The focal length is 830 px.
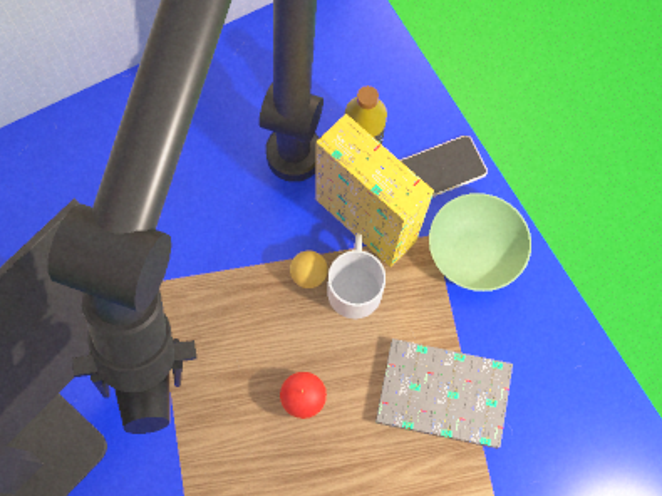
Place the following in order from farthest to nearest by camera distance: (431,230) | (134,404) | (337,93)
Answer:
(337,93) > (431,230) > (134,404)

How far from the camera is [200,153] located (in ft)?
4.390

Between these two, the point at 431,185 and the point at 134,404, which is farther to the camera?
the point at 431,185

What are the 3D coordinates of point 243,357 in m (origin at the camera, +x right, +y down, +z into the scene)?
(-0.130, 0.163, 1.235)

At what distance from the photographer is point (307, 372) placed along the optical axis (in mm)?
1185

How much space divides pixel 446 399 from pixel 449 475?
108 millimetres

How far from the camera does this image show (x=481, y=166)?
52.33 inches

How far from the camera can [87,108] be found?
1.360 metres

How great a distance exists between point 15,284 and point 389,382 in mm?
574

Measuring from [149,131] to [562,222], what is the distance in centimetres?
176.5

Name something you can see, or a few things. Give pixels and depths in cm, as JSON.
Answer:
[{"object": "phone", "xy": [448, 165], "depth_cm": 132.9}, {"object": "book", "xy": [444, 394], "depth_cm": 119.8}, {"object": "mug", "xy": [356, 282], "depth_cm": 126.9}, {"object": "box", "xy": [369, 190], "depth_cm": 109.5}]

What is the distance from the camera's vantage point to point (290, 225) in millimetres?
1302

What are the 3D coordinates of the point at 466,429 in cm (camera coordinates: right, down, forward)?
(19.6, 26.2, 118.2)

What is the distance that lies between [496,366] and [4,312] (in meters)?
0.692

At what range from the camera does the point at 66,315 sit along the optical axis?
3.152 feet

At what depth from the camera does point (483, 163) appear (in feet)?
4.368

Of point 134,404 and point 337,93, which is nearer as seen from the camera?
point 134,404

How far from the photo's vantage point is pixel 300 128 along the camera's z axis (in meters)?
1.165
